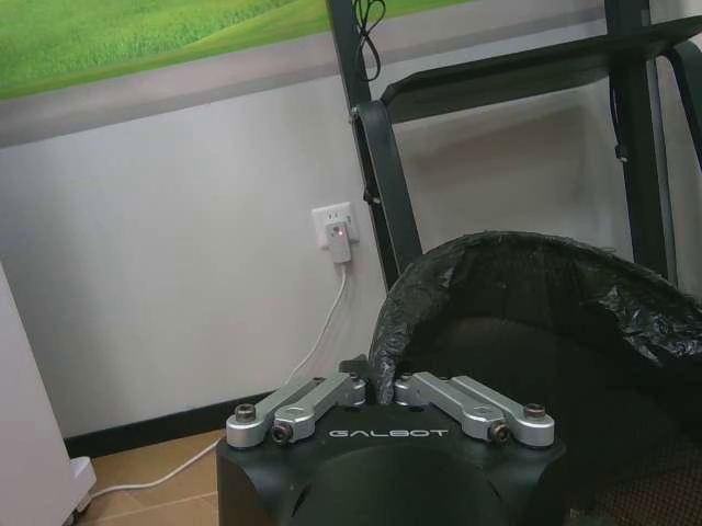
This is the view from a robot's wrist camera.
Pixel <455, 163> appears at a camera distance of 91cm.
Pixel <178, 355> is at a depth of 94cm.
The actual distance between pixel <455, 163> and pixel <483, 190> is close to 8cm.
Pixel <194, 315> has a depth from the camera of 93cm.
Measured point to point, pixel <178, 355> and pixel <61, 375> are 25cm apart.
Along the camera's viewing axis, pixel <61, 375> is 92cm out.
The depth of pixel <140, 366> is 93cm.
